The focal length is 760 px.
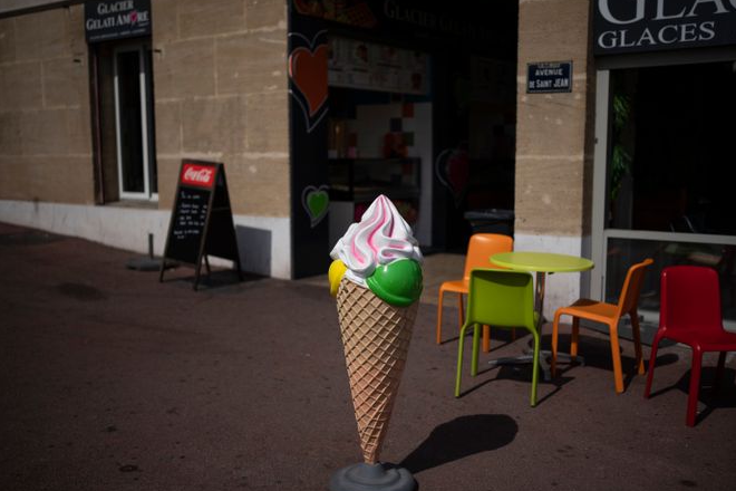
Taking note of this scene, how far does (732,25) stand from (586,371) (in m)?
3.03

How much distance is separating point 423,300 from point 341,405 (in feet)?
10.9

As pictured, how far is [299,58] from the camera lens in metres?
8.90

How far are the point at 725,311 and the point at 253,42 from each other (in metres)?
5.95

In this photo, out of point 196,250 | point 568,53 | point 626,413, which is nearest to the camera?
point 626,413

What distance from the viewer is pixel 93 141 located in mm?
11246

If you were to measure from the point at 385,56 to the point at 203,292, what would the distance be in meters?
4.33

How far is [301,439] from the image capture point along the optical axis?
437cm

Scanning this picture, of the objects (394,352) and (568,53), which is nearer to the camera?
(394,352)

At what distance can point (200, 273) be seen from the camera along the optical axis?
9101mm

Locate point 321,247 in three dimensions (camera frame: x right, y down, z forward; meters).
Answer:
(-0.58, 0.02, 9.52)

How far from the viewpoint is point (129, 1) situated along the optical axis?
1040 cm

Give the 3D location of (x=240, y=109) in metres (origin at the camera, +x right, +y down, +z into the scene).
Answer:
(-1.56, -1.66, 9.33)

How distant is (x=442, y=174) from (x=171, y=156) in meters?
4.04

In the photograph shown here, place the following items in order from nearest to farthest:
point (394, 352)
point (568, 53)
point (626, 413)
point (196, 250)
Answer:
point (394, 352) < point (626, 413) < point (568, 53) < point (196, 250)

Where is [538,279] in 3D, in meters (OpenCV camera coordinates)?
(1.32, 0.26, 5.89)

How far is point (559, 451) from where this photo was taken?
4.22 metres

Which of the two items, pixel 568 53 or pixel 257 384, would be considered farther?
pixel 568 53

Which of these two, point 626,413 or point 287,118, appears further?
point 287,118

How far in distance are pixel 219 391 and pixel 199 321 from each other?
6.84 feet

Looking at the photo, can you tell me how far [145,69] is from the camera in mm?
10960

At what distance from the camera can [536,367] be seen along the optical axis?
4.87 metres

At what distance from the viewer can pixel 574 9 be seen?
6761mm
